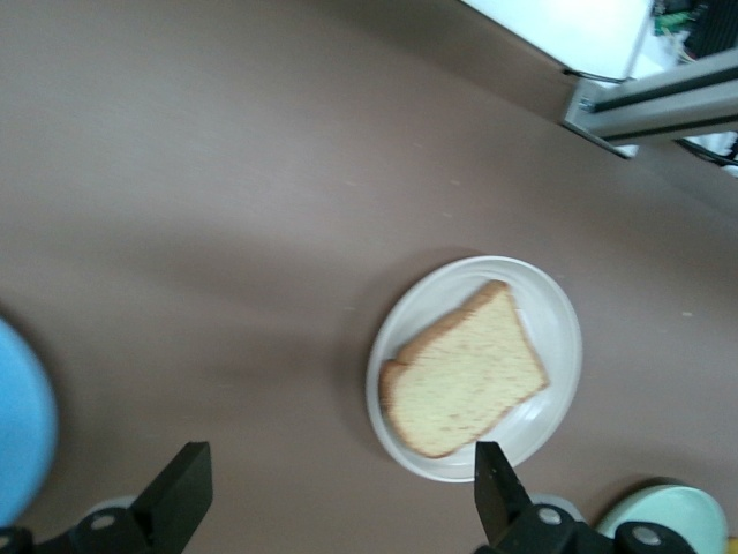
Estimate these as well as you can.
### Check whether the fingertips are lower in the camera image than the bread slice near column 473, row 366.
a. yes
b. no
a.

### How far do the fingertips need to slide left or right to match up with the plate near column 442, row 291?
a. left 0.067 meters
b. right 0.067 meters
b.

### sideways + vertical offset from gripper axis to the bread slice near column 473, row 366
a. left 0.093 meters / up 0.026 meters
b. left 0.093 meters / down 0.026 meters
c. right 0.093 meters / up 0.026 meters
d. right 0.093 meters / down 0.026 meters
d.

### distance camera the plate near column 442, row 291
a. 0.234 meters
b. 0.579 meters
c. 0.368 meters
c.

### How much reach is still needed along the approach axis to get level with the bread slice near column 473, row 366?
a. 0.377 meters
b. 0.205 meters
b.

